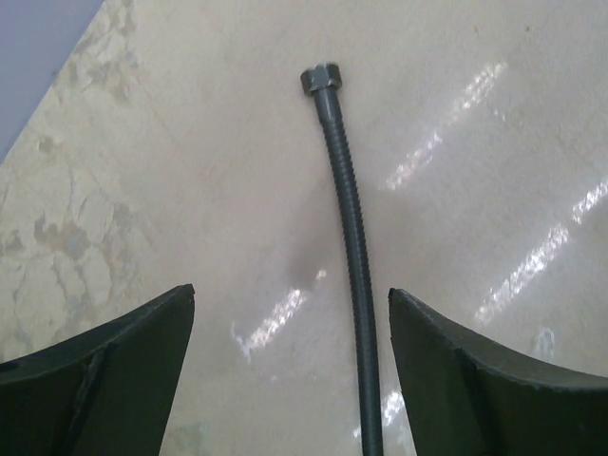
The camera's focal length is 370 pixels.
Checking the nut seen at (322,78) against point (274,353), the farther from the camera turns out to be point (274,353).
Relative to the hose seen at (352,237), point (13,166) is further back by 2.0 inches.
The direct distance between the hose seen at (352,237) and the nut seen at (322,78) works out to 3.8 inches.
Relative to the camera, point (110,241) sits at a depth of 10.5 inches.
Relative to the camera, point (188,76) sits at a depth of 9.7 inches.
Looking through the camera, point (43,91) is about 10.6 inches away.
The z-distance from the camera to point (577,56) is 8.1 inches.
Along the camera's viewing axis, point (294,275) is 9.6 inches out.
